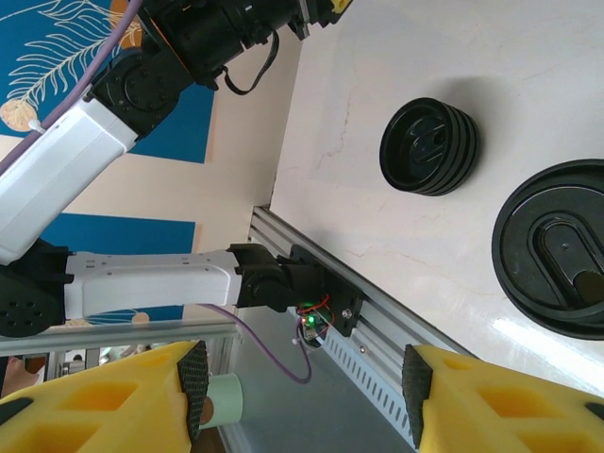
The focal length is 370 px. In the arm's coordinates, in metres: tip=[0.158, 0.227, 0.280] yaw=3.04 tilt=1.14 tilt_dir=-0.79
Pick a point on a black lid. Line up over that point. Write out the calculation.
Black lid: at (548, 235)
Where the gripper would land: (593, 325)
Gap right in the image ≈ -0.014 m
Gap up in the image ≈ 0.044 m
Image right, in the arm's axes = (cos(yaw), sin(yaw)) = (cos(3.04), sin(3.04)) = (-0.995, 0.101)
Image up, in the arm's axes = (-sin(yaw), cos(yaw)) = (-0.101, -0.995)
Move = gap right · image right + gap up · image up = -0.014 · (-0.995, 0.101) + 0.044 · (-0.101, -0.995) = (0.009, -0.045) m
New position = tip + move = (0.158, 0.227) + (0.009, -0.045) = (0.167, 0.182) m
Length of the move = √(0.009² + (-0.045)²) = 0.046 m
Already lined up (within 0.02 m)? 0.046 ≥ 0.02, so no
